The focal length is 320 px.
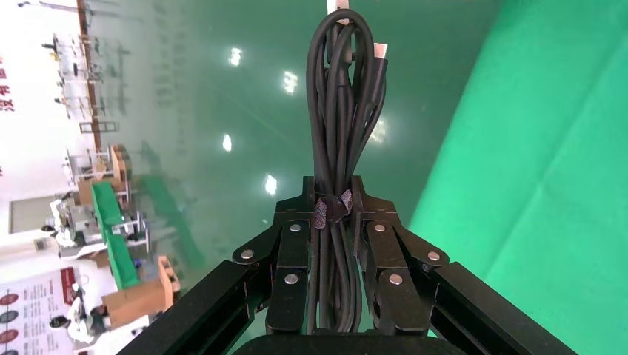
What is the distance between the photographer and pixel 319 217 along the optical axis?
0.494ft

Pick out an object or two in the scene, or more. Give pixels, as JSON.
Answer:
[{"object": "data cable", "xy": [344, 111]}]
